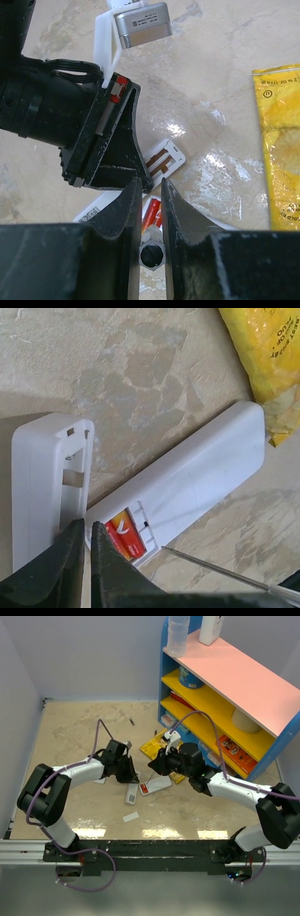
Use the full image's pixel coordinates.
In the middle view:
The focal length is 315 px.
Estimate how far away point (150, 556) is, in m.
0.192
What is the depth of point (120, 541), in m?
0.173
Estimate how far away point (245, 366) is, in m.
0.177
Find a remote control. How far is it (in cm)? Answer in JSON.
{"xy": [196, 477], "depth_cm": 18.5}
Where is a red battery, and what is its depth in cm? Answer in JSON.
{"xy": [124, 534], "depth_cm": 17.2}
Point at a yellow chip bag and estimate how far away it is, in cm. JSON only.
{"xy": [293, 337], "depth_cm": 17.1}
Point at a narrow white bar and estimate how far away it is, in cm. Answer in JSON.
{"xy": [39, 489], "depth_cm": 12.4}
